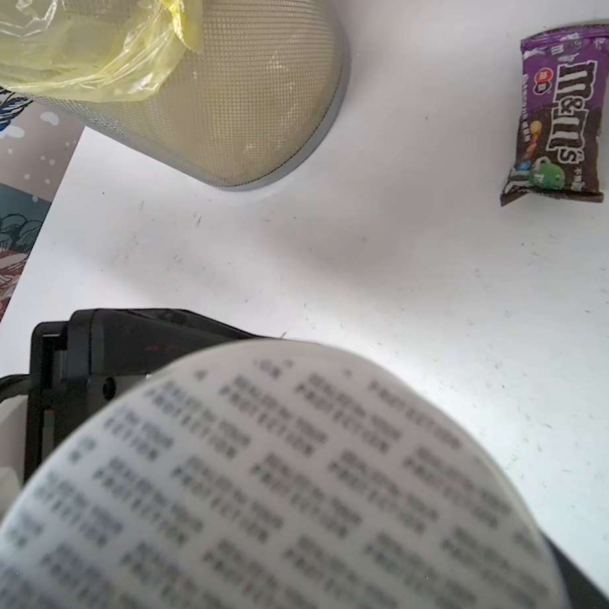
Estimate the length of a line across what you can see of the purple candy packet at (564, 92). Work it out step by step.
Actual size ≈ 12.1 cm
Opposite edges: (551, 196), (574, 25)
Apparent size = √((574 - 551)² + (196 - 25)²) = 173 px
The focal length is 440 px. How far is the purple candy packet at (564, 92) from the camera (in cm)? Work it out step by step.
Distance from the camera = focal length × actual size / apparent size = 440 × 12.1 / 173 = 30.8 cm
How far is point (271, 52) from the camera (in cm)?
33.6
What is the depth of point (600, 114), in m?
0.297
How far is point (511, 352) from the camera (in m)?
0.300
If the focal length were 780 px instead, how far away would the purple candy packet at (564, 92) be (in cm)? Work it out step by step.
Distance from the camera = focal length × actual size / apparent size = 780 × 12.1 / 173 = 54.6 cm
